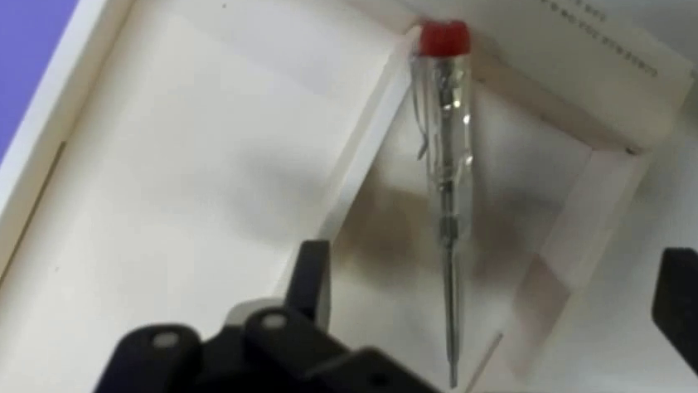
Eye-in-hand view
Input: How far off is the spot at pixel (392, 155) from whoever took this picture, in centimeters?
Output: Roughly 22 centimeters
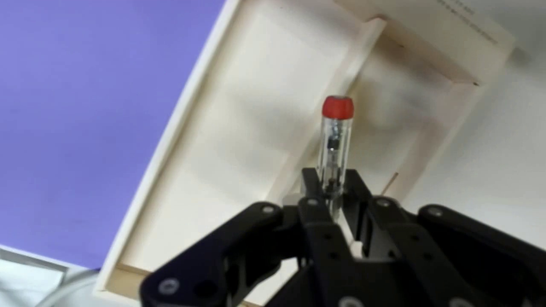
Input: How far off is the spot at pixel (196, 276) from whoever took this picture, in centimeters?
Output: Roughly 9 centimeters
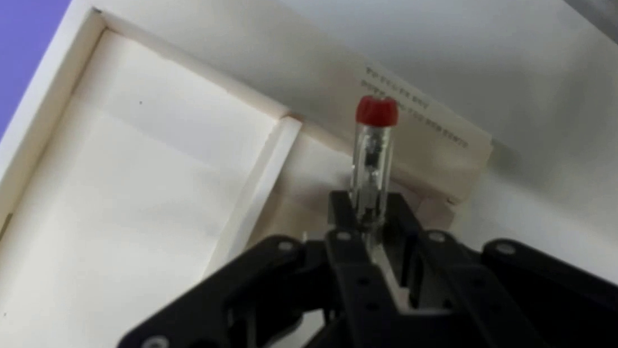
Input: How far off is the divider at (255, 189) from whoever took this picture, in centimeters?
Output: Roughly 19 centimeters
